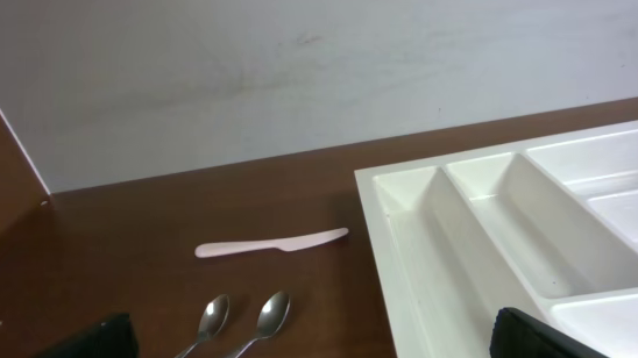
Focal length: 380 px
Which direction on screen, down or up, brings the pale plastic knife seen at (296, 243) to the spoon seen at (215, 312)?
down

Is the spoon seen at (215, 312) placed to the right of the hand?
nope

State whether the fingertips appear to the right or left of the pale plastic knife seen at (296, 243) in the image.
right

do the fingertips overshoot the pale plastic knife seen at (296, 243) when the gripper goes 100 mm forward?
nope

